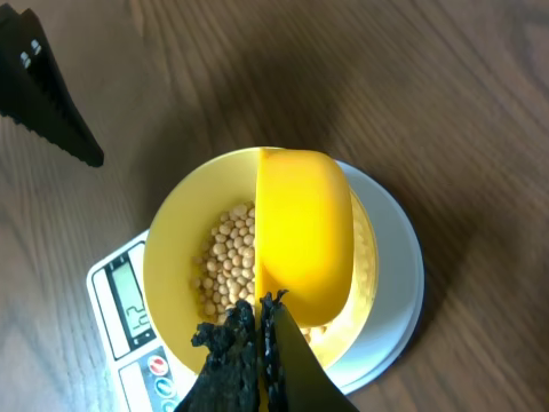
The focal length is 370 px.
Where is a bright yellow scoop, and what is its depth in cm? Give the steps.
Pixel: (304, 240)
Endpoints: (256, 238), (352, 238)
Apparent span = 352 - 256 = 96 px
Actual span ≈ 3.1 cm
Distance from the camera = focal length * actual span / apparent span = 370 * 3.1 / 96 = 11.9 cm
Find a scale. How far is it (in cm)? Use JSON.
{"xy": [152, 378], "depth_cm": 24.2}
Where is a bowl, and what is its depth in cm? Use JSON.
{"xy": [219, 187], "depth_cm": 21.2}
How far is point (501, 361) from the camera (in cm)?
20.8
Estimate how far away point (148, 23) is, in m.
0.37
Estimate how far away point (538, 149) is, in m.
0.24
